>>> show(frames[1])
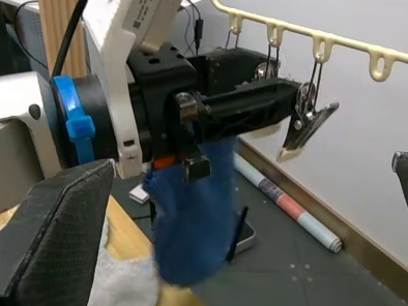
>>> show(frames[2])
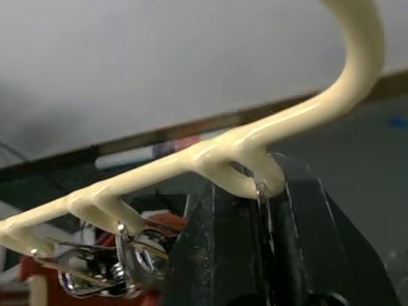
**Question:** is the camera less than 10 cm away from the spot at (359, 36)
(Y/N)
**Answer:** Y.

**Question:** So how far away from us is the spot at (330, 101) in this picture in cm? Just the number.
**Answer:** 6.8

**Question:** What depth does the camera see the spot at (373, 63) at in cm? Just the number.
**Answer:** 6.9

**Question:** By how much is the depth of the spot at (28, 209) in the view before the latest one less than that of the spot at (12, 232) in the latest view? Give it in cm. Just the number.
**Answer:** 3.6

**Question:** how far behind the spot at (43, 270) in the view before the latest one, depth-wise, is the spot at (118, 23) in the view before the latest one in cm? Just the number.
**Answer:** 9.3

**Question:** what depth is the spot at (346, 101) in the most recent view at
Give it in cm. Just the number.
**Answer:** 6.8

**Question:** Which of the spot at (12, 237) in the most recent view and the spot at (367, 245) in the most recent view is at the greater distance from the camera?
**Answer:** spot at (12, 237) in the most recent view

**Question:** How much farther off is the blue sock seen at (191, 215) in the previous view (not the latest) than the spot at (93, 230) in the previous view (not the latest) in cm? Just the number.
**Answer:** 16.2

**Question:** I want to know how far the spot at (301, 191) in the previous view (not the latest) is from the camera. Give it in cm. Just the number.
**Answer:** 129.1

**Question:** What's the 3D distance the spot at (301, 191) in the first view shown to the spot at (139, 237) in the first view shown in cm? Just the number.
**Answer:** 96.2

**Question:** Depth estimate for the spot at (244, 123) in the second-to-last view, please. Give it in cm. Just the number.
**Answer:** 20.4

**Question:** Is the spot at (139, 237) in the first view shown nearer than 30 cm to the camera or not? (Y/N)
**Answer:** N.

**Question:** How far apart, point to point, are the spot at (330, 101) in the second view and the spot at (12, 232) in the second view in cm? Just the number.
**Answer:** 9.1

